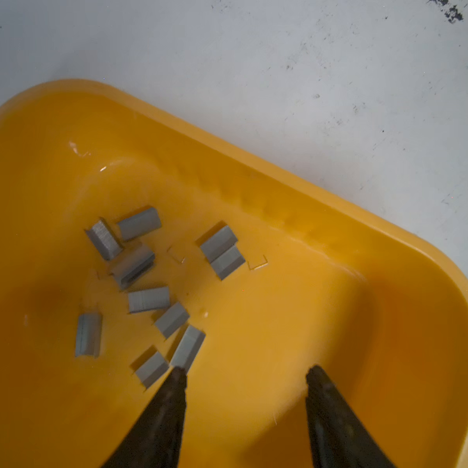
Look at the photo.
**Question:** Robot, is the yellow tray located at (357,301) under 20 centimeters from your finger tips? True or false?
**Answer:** True

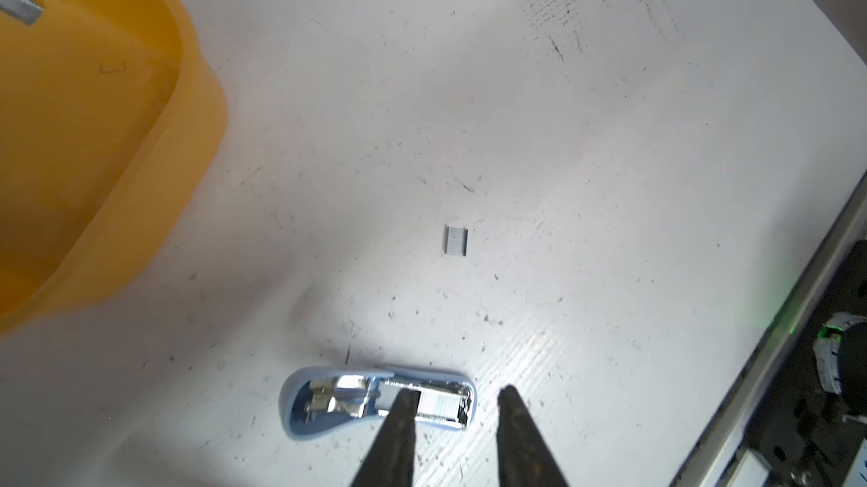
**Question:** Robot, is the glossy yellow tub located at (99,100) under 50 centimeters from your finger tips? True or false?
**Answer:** True

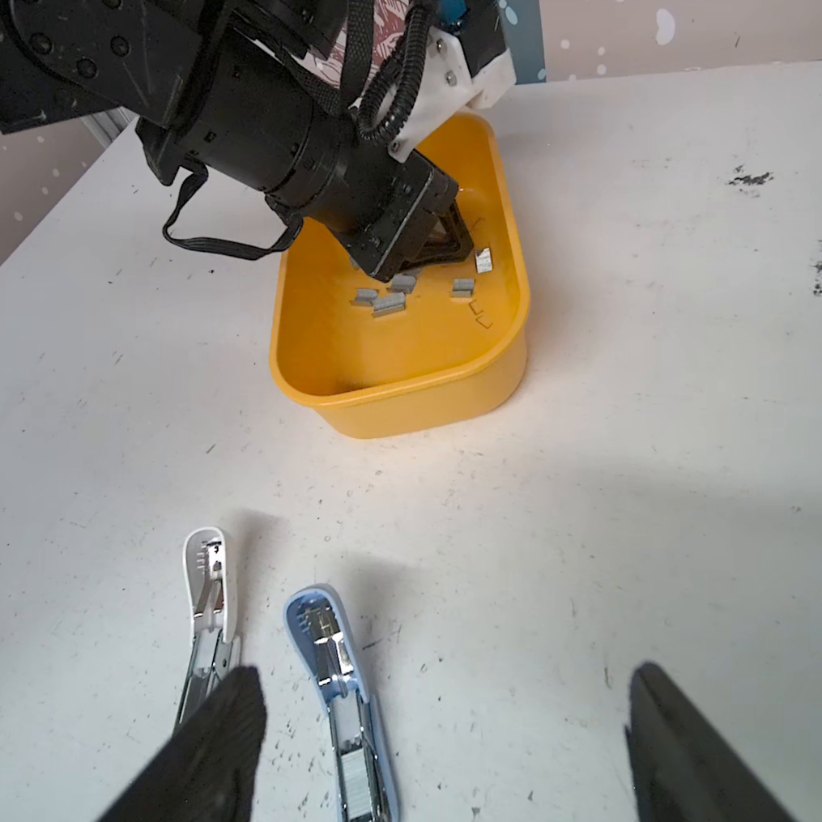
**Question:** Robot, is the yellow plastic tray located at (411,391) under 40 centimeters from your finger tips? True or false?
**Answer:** True

